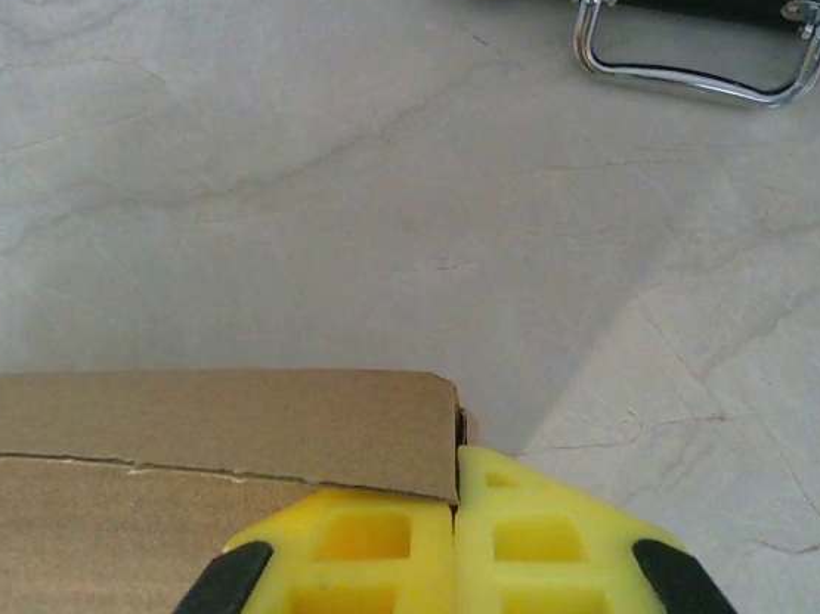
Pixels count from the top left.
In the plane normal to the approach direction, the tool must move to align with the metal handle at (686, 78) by 10.5 centimeters right and 3.3 centimeters up.
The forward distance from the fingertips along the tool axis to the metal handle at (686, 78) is 19.6 centimeters.
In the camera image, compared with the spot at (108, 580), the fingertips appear higher.
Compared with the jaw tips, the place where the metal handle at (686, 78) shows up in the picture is higher.
